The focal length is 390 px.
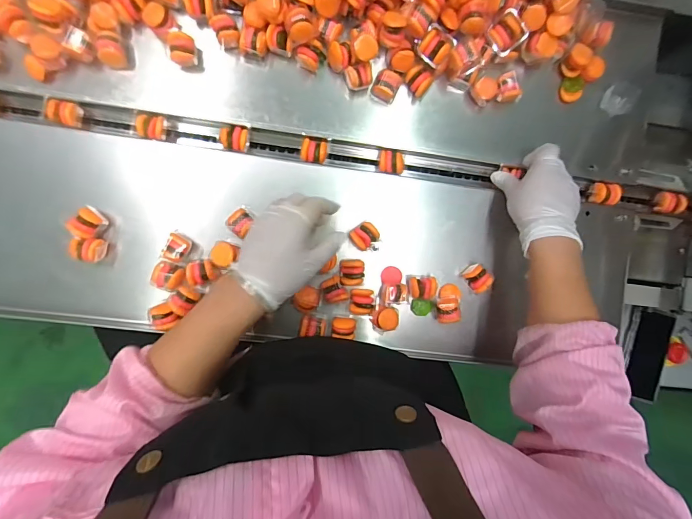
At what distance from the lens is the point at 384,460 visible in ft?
0.809

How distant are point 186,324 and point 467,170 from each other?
1.333ft

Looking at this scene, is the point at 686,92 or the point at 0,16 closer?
the point at 0,16

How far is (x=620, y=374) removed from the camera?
1.202 feet

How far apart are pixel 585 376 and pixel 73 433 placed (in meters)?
0.447

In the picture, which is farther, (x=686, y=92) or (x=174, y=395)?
(x=686, y=92)

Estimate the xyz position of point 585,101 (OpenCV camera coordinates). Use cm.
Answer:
(33.5, -22.1, 53.2)

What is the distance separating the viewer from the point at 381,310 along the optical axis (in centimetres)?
49.3

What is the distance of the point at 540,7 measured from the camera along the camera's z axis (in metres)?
0.465

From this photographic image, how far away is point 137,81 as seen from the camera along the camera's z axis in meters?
0.496

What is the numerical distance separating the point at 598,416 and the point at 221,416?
31.9 cm

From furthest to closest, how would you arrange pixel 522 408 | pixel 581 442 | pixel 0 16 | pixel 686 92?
pixel 686 92, pixel 0 16, pixel 522 408, pixel 581 442

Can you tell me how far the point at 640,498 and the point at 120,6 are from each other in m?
0.695

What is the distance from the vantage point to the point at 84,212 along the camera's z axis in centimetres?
46.8

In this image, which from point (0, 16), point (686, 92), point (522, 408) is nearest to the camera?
point (522, 408)

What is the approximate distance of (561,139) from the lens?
1.838ft

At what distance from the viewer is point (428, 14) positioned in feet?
1.505

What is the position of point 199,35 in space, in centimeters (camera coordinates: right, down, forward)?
(-18.1, -28.0, 49.7)

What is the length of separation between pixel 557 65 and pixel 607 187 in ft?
0.588

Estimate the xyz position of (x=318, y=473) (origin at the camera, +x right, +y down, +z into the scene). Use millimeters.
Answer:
(-17, 133, 245)

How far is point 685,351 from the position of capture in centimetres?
71.3

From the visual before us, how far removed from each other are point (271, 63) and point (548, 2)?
353 mm
